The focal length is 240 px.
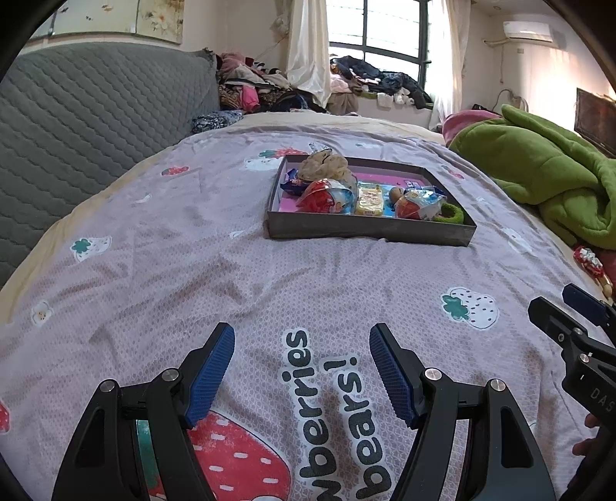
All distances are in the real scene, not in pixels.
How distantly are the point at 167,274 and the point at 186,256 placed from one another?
0.03m

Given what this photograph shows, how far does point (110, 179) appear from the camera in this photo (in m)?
0.50

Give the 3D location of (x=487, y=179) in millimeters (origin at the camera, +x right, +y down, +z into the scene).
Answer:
(507, -234, 480)

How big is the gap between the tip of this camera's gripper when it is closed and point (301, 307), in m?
0.07

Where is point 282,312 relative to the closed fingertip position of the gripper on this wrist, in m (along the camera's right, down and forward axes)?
(-0.018, 0.005, 0.063)

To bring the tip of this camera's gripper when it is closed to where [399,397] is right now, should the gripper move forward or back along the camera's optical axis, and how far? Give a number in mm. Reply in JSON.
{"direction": "back", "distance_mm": 58}

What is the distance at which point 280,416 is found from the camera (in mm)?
128

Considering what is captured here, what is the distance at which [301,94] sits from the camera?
5.766 feet

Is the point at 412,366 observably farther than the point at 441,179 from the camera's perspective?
No

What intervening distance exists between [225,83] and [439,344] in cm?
195.5

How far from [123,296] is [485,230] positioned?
52.1 centimetres

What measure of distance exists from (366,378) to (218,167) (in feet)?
1.58

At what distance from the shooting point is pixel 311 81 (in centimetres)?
176.9

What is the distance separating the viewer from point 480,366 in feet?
0.46

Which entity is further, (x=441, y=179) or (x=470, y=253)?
(x=441, y=179)

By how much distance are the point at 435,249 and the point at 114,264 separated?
41.0cm

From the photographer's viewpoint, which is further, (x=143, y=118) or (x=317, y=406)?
(x=143, y=118)

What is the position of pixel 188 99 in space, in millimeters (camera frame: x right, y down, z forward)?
(-602, -855, 902)

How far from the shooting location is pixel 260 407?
0.13 meters

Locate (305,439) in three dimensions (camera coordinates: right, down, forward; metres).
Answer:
(0.001, 0.105, 0.115)

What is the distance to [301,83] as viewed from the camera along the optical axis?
1762 millimetres

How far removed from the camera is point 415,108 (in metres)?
2.15

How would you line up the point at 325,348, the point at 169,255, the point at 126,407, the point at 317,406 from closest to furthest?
the point at 126,407 < the point at 317,406 < the point at 325,348 < the point at 169,255

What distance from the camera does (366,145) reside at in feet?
2.04

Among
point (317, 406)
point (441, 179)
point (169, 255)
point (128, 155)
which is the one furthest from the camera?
point (128, 155)

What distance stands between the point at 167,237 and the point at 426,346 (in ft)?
1.01

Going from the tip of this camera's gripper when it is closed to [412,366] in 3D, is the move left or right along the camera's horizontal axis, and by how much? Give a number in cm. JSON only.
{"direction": "right", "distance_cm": 4.2}
